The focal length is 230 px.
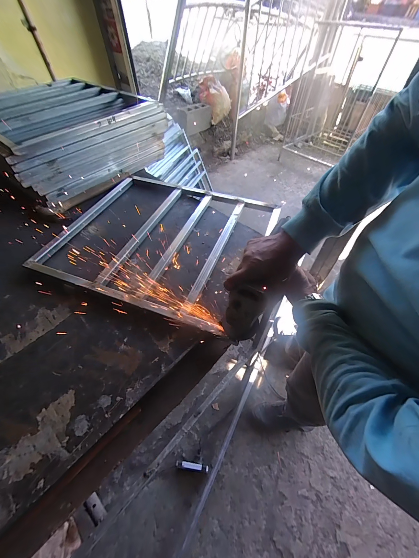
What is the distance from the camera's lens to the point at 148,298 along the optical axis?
0.517 meters

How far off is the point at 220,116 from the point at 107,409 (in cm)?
280.0

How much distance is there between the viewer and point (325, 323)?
36.7cm

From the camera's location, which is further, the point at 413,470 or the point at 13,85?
the point at 13,85

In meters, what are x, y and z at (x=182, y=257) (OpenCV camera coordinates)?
(-0.072, -0.059, 0.626)

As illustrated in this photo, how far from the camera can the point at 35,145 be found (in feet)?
2.014

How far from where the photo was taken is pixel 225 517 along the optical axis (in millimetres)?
865

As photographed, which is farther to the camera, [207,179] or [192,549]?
[207,179]

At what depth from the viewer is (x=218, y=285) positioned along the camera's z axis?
1.854 feet

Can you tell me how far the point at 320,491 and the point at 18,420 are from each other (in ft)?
3.577

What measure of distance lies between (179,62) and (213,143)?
72.0cm

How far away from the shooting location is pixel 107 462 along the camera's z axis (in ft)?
1.215

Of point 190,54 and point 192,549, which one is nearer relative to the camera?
point 192,549

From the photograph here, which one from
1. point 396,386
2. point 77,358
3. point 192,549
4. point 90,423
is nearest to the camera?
point 396,386

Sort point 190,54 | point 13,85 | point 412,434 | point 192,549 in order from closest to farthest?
point 412,434
point 192,549
point 13,85
point 190,54

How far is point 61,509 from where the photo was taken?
33.7 centimetres

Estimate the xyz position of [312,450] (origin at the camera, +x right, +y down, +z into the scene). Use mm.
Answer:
(438, 729, 994)

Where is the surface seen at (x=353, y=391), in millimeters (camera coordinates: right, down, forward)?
(172, 134, 279)

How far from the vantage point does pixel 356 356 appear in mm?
312

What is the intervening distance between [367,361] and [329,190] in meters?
0.252

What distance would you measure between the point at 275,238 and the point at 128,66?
1.932m

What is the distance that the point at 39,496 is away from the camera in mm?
325

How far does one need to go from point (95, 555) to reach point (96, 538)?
22.6cm
